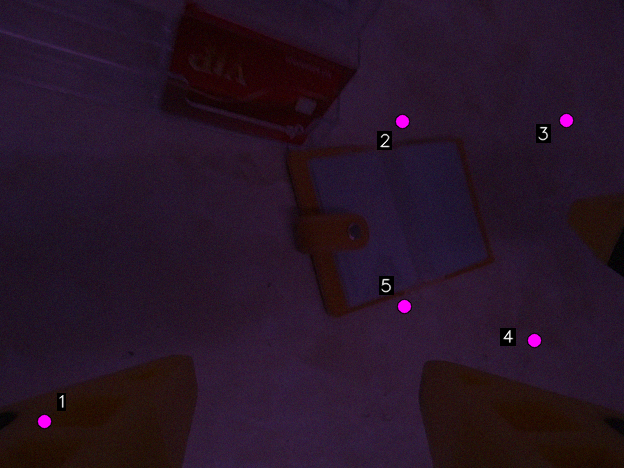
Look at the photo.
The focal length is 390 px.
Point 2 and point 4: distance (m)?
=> 0.207 metres
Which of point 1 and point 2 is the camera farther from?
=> point 2
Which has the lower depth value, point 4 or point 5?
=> point 5
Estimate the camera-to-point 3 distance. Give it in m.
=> 0.415 metres
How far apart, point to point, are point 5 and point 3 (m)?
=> 0.322 metres
